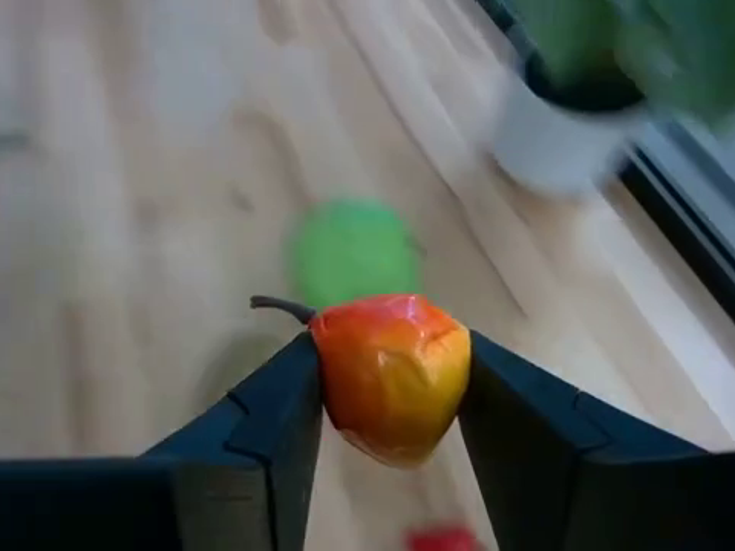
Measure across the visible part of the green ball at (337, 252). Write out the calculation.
Real span ≈ 6.5 cm
Opposite edges: (291, 261), (410, 240)
Span in the image = √((410 - 291)² + (261 - 240)²) = 121 px
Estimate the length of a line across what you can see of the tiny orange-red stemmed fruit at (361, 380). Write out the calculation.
Real span ≈ 2.8 cm
Opposite edges: (360, 299), (363, 451)
Span in the image = √((363 - 360)² + (451 - 299)²) = 152 px
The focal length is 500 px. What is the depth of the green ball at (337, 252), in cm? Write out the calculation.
Distance = focal length · real span / span in the image = 500 · 6.5 / 121 = 26.9 cm
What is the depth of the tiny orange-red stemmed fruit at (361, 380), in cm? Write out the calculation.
Distance = focal length · real span / span in the image = 500 · 2.8 / 152 = 9.2 cm
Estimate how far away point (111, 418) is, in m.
0.280
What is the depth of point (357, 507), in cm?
26.1
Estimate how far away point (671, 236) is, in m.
0.349
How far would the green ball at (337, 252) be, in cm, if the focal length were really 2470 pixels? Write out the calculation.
Distance = focal length · real span / span in the image = 2470 · 6.5 / 121 = 132.7 cm
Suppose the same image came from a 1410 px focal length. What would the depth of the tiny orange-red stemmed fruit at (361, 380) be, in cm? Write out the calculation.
Distance = focal length · real span / span in the image = 1410 · 2.8 / 152 = 26.0 cm
